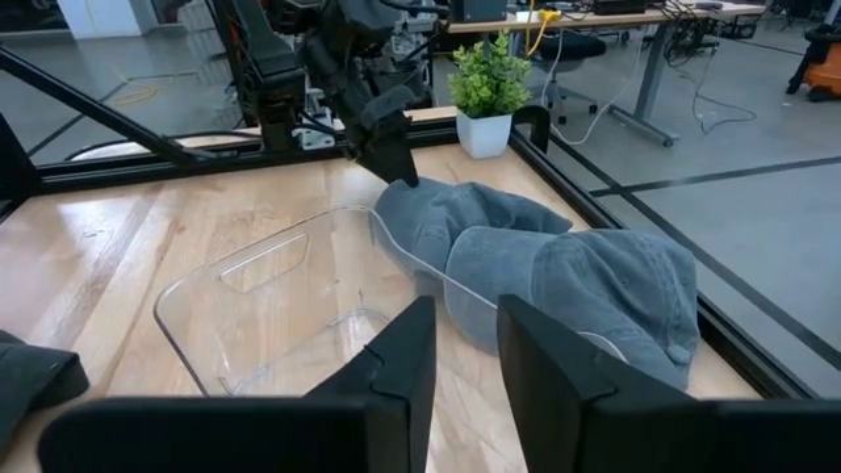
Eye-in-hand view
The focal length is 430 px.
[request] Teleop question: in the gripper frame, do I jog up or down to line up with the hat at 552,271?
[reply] It's down in the gripper's frame.
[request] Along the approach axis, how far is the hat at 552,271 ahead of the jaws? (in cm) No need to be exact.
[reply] 21cm or so.
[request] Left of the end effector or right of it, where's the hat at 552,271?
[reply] I'd say right.
